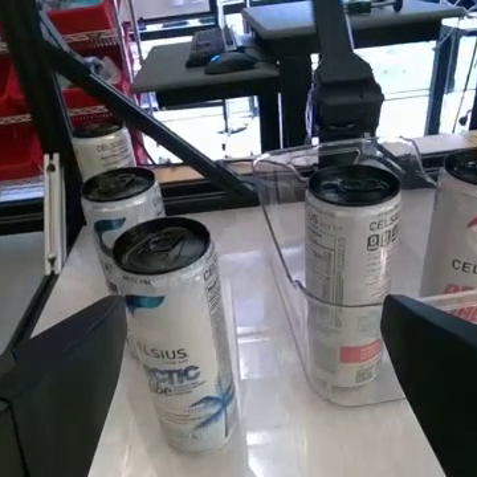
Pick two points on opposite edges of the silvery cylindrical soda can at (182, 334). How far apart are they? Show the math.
Actual size ≈ 5.3 cm
Opposite edges: (135, 342), (225, 328)
Size in pixels = √((225 - 135)² + (342 - 328)²) = 91 px
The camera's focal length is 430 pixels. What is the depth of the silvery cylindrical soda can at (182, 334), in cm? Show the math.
Depth = focal length · actual size / size in pixels = 430 · 5.3 / 91 = 25.0 cm
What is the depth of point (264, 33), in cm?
104.9
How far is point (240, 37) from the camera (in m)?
1.28
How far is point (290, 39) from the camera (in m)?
1.01
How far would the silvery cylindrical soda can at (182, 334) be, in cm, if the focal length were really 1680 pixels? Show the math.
Depth = focal length · actual size / size in pixels = 1680 · 5.3 / 91 = 97.8 cm
